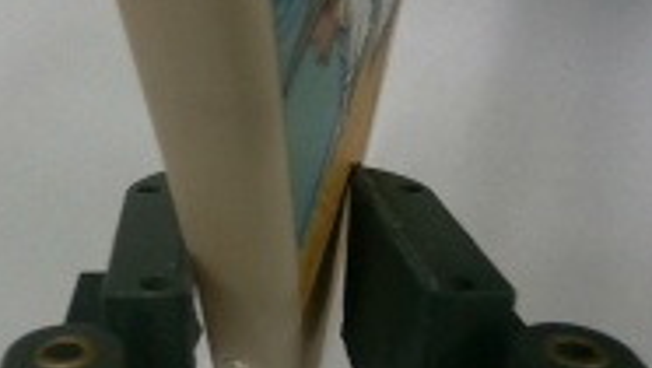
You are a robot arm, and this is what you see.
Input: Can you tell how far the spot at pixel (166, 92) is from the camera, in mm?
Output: 59 millimetres
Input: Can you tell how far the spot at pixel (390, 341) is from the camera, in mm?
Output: 88 millimetres
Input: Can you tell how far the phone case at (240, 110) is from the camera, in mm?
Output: 60 millimetres
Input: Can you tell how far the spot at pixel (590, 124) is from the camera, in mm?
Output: 216 millimetres
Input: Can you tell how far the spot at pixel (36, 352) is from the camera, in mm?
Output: 68 millimetres
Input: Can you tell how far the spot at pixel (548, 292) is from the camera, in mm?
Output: 181 millimetres
